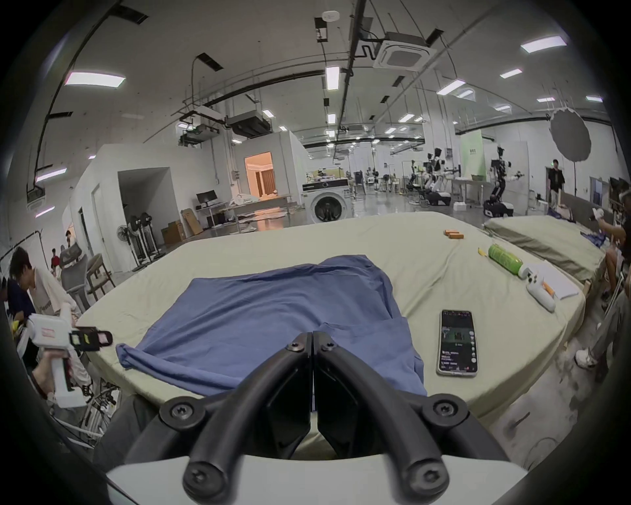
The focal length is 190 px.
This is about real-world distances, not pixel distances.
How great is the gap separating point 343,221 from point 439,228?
0.567m

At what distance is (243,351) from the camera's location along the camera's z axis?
12.40 inches

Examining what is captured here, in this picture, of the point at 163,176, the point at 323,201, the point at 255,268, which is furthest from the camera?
the point at 163,176

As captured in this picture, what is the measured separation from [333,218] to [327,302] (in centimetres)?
210.2

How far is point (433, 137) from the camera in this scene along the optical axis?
16.762 ft

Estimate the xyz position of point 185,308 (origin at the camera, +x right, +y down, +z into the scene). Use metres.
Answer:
(-0.391, 0.167, 0.459)

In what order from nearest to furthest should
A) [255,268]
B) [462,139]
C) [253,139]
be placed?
[255,268] < [462,139] < [253,139]

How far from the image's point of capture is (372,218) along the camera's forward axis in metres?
1.127

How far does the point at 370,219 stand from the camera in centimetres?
110.1

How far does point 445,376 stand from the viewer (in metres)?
0.197

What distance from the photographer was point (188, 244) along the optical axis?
128.9cm

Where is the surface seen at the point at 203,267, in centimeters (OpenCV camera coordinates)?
(-50.9, 6.7, 74.9)

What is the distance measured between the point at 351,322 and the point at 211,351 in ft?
0.972

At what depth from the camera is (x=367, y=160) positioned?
7.260m

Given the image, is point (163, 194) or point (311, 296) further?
point (163, 194)

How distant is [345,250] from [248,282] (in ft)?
1.230

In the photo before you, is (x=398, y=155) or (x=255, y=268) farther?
(x=398, y=155)

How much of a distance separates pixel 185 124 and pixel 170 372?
24.133 feet

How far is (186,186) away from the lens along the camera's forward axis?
4.899 meters

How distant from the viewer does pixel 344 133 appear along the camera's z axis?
7134 millimetres

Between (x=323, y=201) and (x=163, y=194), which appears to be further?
(x=163, y=194)

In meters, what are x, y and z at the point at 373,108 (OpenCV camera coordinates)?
(2.611, -6.513, 6.566)

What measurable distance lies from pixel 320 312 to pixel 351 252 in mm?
337
